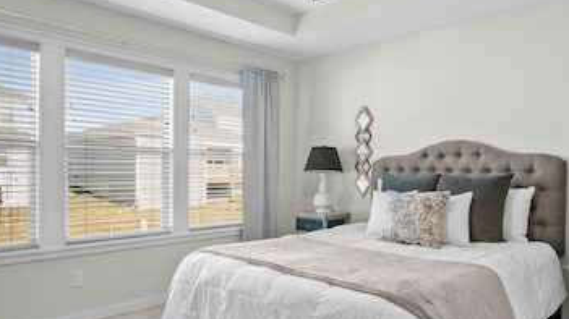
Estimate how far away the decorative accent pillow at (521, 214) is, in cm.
336.3
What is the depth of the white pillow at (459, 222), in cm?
322.5
